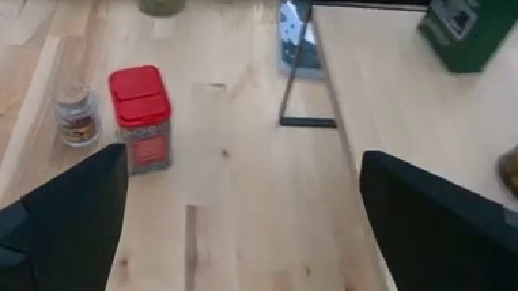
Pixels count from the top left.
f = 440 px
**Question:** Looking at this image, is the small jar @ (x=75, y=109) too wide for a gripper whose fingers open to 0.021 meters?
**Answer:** yes

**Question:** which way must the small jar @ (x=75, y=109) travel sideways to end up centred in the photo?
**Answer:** right

